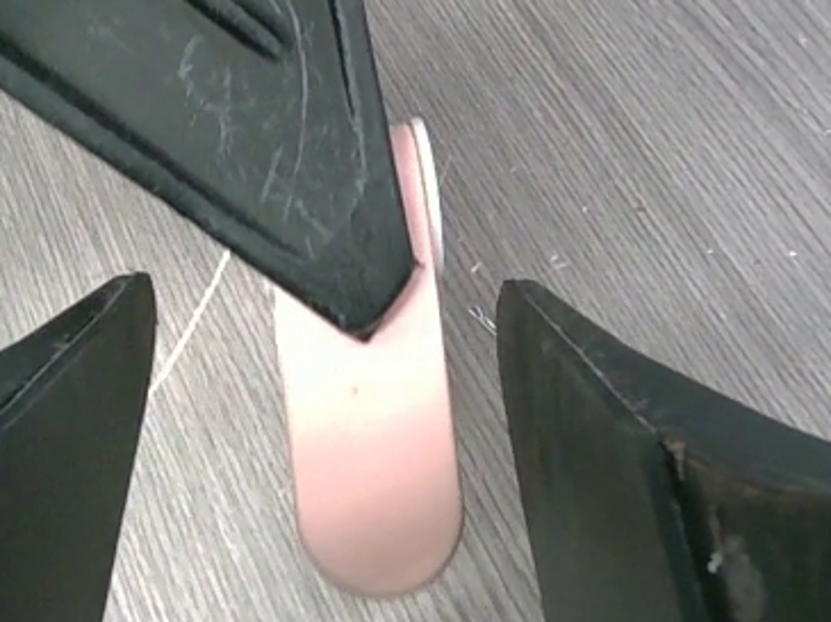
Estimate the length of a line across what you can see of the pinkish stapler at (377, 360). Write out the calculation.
Real size ≈ 2.2 cm
Edges: (279, 368), (445, 355)
Apparent size = sqrt((445 - 279)^2 + (368 - 355)^2) = 167 px
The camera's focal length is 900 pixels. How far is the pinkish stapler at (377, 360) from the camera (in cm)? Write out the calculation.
Distance from the camera = focal length * real size / apparent size = 900 * 2.2 / 167 = 11.9 cm
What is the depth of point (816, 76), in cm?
25.6
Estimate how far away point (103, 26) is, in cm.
11.1
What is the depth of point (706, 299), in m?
0.242
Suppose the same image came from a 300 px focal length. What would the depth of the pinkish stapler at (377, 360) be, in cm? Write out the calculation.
Distance from the camera = focal length * real size / apparent size = 300 * 2.2 / 167 = 4.0 cm
